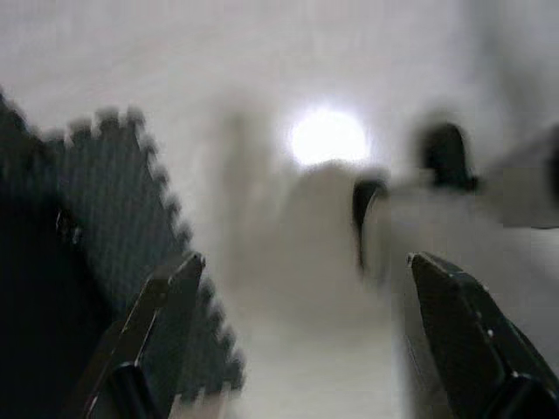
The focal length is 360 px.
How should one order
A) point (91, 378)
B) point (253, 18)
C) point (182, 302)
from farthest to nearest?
point (253, 18) → point (182, 302) → point (91, 378)

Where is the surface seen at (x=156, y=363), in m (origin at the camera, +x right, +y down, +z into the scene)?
(-0.026, 0.032, 0.075)

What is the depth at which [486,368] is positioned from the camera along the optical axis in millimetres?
72

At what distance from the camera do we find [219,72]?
0.545m

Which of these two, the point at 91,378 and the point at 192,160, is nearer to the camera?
the point at 91,378

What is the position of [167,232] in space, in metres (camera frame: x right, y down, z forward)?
(-0.168, 0.035, 0.529)

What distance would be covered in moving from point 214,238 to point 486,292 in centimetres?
53.1

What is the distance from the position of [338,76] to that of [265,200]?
0.723 ft

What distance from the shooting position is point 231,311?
2.032 feet

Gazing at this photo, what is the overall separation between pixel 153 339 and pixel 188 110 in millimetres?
523

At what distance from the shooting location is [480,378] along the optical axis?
7.4 cm

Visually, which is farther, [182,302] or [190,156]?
[190,156]

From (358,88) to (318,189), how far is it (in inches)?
6.54

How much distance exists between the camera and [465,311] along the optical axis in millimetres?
80

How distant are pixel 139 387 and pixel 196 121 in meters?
0.525

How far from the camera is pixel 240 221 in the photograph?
1.918 ft

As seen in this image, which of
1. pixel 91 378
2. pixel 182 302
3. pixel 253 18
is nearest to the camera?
pixel 91 378

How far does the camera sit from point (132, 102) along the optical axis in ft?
1.812

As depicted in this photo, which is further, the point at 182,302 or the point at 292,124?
the point at 292,124

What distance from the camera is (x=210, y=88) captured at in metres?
0.547

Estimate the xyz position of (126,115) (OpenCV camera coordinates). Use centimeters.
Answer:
(-24.1, -14.4, 55.6)

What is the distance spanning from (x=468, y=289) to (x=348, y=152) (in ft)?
1.620

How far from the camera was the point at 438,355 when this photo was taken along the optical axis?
92 millimetres
